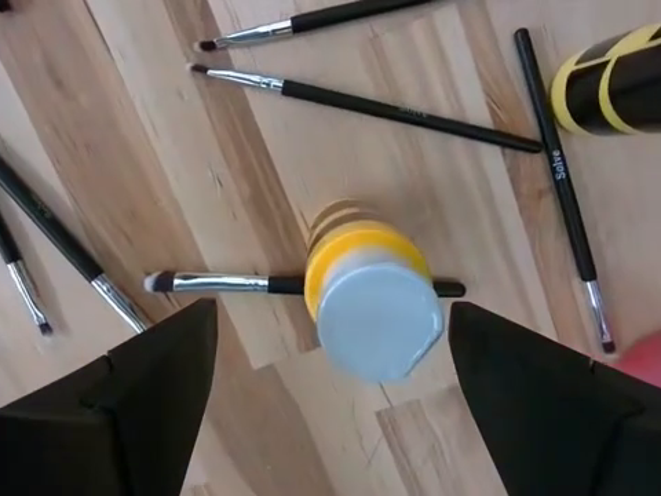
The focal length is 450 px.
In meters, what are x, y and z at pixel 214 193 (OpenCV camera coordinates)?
(-0.050, -0.023, 0.187)

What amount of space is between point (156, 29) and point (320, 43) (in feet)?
0.216

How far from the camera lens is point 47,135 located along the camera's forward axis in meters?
0.179

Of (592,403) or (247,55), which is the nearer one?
(592,403)

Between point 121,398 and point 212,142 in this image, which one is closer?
point 121,398

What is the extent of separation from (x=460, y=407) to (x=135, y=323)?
0.504ft

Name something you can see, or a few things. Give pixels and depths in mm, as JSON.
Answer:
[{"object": "brush", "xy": [226, 284], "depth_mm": 191}, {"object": "yellow bottle", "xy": [365, 295], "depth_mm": 97}]

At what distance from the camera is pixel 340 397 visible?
0.208m

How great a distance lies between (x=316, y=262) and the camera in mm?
120

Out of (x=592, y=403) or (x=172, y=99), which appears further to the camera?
(x=172, y=99)

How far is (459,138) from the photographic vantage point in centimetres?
18.7

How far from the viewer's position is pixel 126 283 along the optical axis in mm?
193

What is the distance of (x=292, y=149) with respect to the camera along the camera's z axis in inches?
7.28

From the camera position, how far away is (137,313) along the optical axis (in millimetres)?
195

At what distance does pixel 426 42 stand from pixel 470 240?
8.2 centimetres

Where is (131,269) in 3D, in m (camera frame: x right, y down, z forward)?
(-0.089, 0.010, 0.192)

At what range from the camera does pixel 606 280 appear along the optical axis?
0.659ft

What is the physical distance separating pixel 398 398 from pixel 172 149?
0.150 metres
